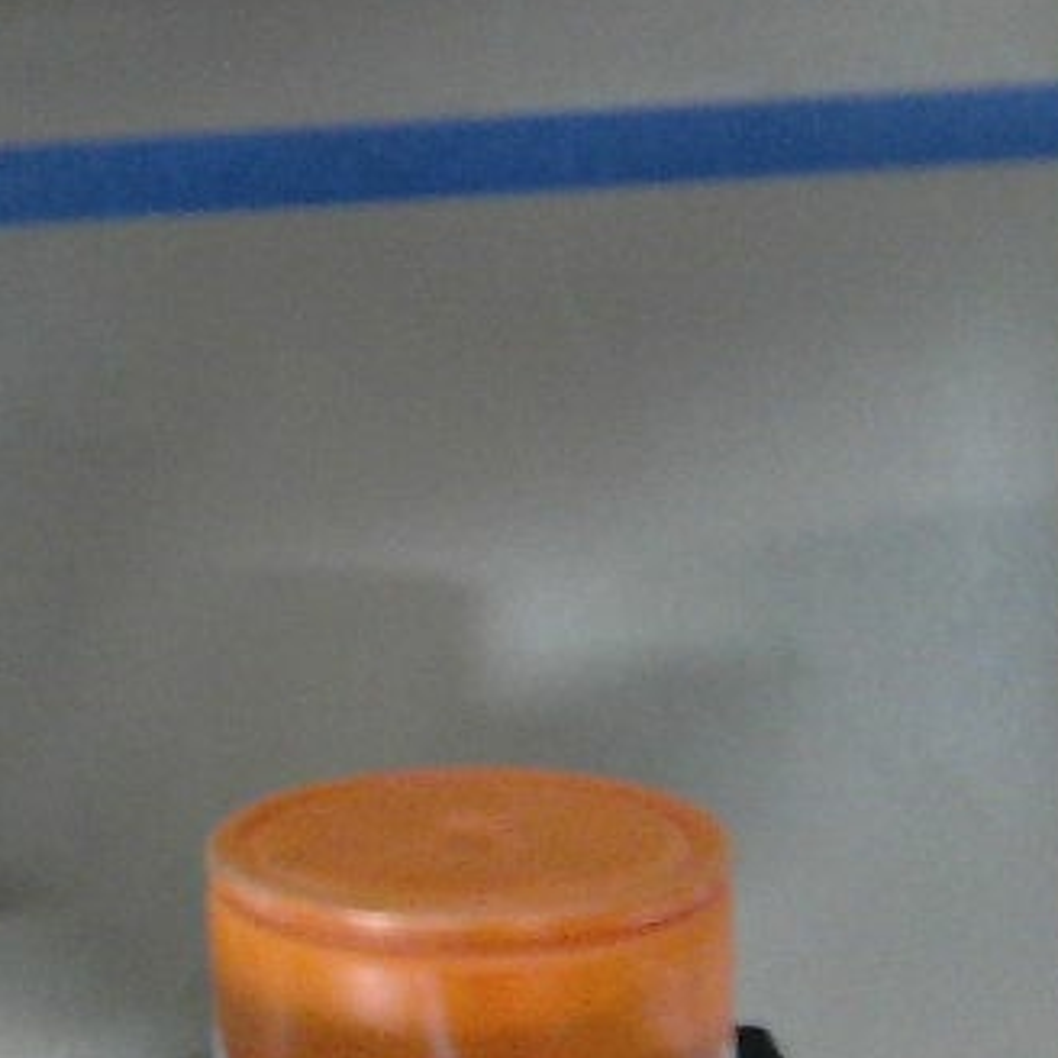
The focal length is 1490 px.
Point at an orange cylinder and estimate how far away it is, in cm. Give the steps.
Location: (472, 962)
Edges: (217, 1046), (730, 1046)
Size in pixels = 730 - 217 = 513 px
Actual size ≈ 4.7 cm
Distance from the camera = focal length · actual size / size in pixels = 1490 · 4.7 / 513 = 13.7 cm
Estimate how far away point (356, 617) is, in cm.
20.5
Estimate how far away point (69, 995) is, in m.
0.21
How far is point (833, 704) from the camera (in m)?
0.21
